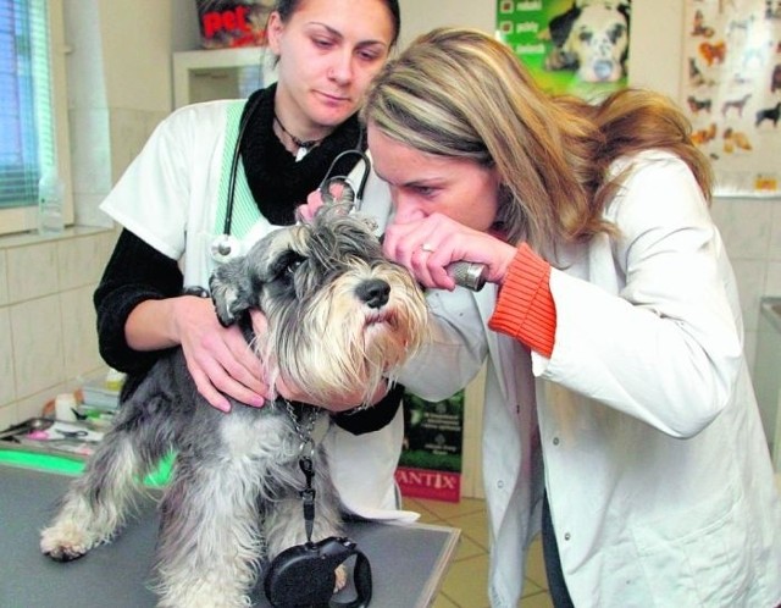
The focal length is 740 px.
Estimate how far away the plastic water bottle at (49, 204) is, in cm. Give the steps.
Edges: (50, 166), (51, 233)
Actual size ≈ 24.0 cm
Apparent size = √((51 − 50)² + (233 − 166)²) = 67 px
Distance = focal length × actual size ÷ apparent size = 740 × 24.0 ÷ 67 = 265.1 cm
